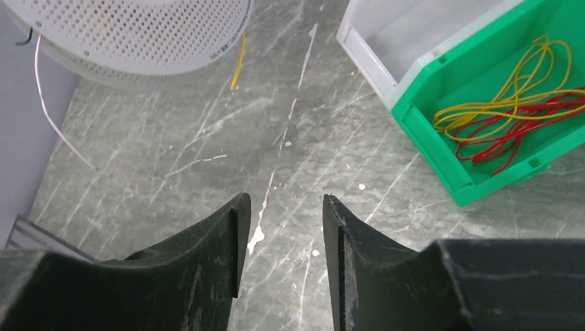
depth to the surface at <487, 83>: 316 millimeters
the surface at <160, 194> vs the surface at <95, 36> depth delta: 249 millimeters
measured distance the surface at <131, 243> to the surface at <357, 294>: 497 millimeters
depth at the surface at <357, 294>: 66 millimeters
the surface at <131, 243> compared to the surface at <554, 138>, nearer: the surface at <554, 138>
est. distance the surface at <160, 194> to the surface at <487, 83>: 462 millimeters
